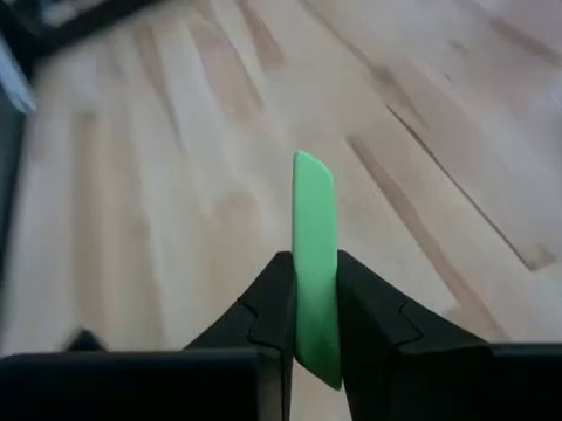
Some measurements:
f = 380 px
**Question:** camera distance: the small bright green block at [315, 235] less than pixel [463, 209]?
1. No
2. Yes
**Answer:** 2.

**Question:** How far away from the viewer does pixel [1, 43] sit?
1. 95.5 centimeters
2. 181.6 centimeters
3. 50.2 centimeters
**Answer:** 3.

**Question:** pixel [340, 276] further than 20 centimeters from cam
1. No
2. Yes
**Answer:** 1.

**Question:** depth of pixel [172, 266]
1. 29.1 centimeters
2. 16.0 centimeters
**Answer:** 1.

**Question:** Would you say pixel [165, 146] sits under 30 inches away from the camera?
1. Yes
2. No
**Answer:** 1.

